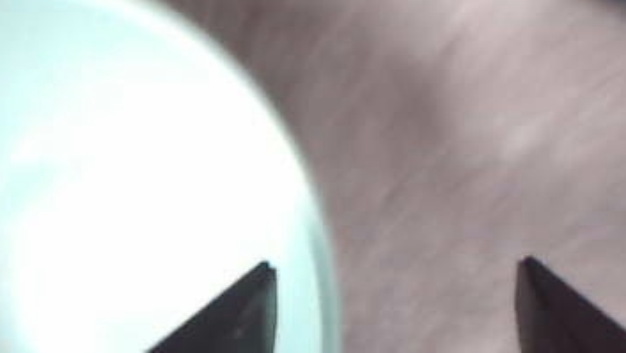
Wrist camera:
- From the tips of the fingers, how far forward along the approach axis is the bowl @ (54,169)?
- Something like 2.3 in.
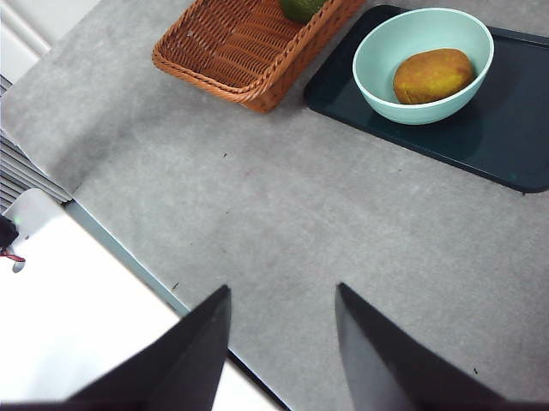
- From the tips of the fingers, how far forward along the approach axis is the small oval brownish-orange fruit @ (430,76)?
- Something like 10.4 in.
